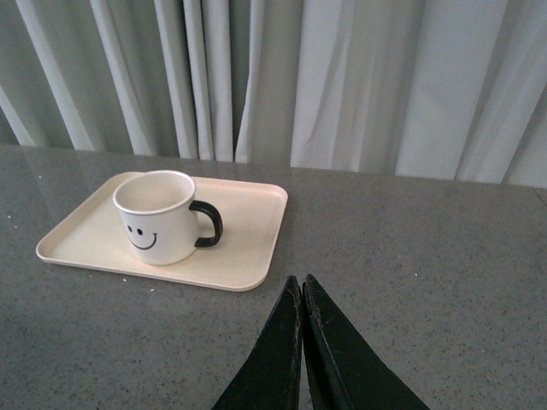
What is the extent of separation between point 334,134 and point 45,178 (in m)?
0.515

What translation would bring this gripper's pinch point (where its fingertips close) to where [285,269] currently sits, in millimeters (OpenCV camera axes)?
(7, 51, 316)

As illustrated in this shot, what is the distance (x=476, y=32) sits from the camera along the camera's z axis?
0.439m

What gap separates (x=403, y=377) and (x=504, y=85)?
42.0 centimetres

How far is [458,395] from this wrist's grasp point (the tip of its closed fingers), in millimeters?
281

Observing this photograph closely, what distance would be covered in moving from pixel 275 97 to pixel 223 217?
0.228m

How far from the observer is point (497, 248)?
450 mm

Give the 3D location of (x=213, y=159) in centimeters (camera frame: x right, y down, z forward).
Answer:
(-11.9, -9.7, 66.7)

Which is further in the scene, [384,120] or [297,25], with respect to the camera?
[384,120]

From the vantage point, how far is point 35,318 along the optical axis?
35.7cm

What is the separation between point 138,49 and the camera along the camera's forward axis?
1.896ft

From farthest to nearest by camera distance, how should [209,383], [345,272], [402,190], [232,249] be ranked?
[402,190]
[232,249]
[345,272]
[209,383]

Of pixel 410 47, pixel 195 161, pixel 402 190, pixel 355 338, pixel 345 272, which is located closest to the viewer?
pixel 355 338

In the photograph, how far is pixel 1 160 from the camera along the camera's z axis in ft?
2.184

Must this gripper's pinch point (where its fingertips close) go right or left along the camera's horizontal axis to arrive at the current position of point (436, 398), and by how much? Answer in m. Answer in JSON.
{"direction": "right", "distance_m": 0.131}

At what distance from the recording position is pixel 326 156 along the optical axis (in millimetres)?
605

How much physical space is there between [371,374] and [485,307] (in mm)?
381

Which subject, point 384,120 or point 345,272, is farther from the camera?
point 384,120

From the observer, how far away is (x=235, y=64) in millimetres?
555

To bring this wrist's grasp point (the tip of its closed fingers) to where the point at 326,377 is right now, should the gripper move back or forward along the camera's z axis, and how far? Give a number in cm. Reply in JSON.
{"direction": "back", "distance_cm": 2.9}

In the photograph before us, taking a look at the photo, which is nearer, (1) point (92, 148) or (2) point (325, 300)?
(2) point (325, 300)

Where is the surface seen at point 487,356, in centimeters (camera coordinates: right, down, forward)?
(20.3, 14.1, 32.0)

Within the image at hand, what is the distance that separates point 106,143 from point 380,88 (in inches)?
21.67

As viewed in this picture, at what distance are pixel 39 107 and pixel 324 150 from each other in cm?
58.5

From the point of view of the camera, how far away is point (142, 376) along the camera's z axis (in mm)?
305

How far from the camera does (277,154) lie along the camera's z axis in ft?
2.116

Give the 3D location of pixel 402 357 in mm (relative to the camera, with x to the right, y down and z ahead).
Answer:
(122, 141, 321)
